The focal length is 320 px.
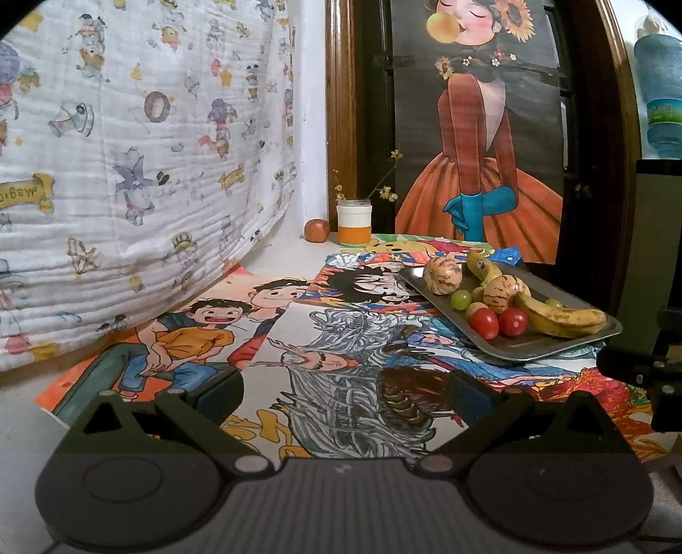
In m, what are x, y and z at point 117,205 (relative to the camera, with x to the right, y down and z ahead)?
(-0.200, -0.079, 0.219)

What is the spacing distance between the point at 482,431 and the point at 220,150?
41.9 cm

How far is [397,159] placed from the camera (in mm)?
949

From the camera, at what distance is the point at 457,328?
1.027 feet

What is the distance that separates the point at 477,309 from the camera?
0.306 meters

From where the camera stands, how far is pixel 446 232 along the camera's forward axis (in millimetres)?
1004

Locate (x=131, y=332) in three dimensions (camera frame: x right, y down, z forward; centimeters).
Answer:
(-22.2, 3.9, 27.5)

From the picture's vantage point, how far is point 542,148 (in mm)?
836

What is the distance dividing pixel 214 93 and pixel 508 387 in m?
0.456

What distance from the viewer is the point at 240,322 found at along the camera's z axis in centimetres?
33.4

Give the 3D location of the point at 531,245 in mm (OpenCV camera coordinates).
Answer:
(653, -171, 955)

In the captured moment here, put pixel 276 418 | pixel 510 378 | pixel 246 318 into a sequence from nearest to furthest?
pixel 276 418
pixel 510 378
pixel 246 318

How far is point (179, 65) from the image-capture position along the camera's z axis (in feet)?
0.802

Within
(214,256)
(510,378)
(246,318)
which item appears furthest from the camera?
(214,256)

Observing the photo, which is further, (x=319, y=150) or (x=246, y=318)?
(x=319, y=150)

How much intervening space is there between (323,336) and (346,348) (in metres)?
0.028

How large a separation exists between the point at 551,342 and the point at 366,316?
20.2 centimetres

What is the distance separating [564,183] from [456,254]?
27.68 inches

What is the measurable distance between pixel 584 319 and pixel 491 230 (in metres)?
0.803

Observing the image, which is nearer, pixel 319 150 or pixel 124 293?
pixel 124 293

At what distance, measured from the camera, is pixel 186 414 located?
7.5cm

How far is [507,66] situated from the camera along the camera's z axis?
76.1 centimetres
